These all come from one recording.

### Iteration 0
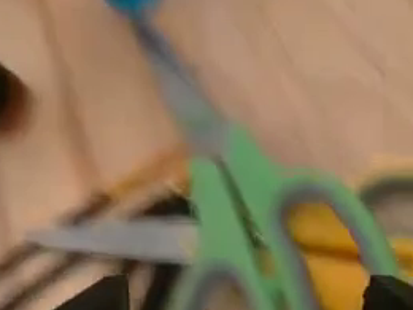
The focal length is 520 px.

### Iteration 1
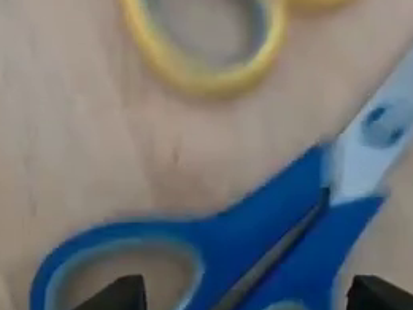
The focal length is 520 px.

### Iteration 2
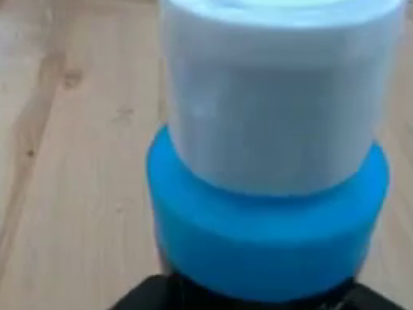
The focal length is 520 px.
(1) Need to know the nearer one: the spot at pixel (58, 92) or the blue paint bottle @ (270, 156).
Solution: the blue paint bottle @ (270, 156)
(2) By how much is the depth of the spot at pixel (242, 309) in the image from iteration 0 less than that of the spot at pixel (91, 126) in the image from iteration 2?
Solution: 4.0 centimetres
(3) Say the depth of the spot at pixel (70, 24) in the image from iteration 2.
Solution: 29.5 centimetres
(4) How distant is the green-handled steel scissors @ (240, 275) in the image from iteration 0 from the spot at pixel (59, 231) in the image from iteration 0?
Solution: 9.2 centimetres
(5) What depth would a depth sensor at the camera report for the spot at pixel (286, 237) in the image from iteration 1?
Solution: 14.0 centimetres
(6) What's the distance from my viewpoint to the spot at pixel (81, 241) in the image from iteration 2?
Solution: 16.1 centimetres
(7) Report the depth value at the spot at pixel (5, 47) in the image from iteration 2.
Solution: 27.3 centimetres
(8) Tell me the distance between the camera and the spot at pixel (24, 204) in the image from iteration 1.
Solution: 13.8 centimetres
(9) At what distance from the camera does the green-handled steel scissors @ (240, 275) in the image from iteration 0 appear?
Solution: 16.2 centimetres
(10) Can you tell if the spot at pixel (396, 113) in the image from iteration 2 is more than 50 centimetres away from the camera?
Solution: no
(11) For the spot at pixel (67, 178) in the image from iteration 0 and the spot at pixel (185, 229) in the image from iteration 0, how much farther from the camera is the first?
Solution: 3.6 centimetres
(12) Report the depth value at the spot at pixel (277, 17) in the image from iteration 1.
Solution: 15.0 centimetres
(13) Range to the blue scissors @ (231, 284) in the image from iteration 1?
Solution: 13.3 centimetres
